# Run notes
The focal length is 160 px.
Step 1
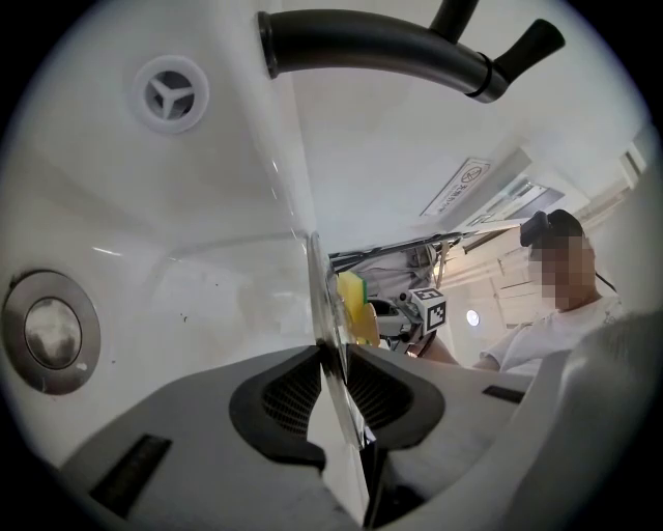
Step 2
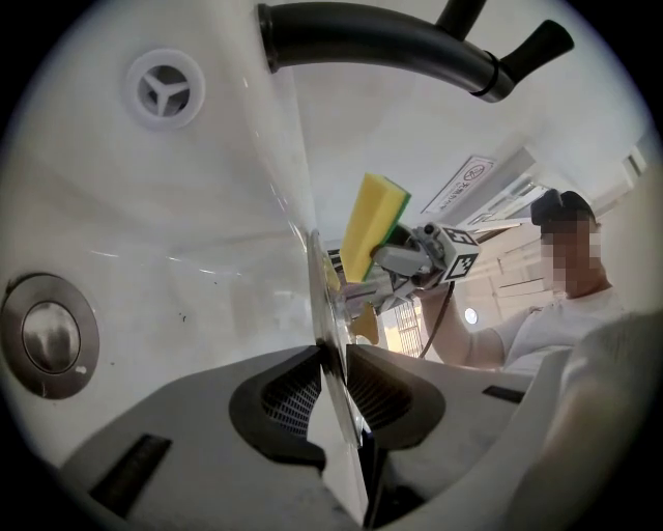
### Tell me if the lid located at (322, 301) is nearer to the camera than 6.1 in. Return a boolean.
True

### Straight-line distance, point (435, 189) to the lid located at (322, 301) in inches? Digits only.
16.2

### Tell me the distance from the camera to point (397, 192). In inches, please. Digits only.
5.5

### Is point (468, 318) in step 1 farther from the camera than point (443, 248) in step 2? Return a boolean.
True

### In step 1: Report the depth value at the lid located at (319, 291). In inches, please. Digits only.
4.9

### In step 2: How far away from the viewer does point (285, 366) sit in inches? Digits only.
2.7

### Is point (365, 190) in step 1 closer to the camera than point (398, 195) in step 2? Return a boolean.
False

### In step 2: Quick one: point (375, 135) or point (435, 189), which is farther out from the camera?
point (435, 189)

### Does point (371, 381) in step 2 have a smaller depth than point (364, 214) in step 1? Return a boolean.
True

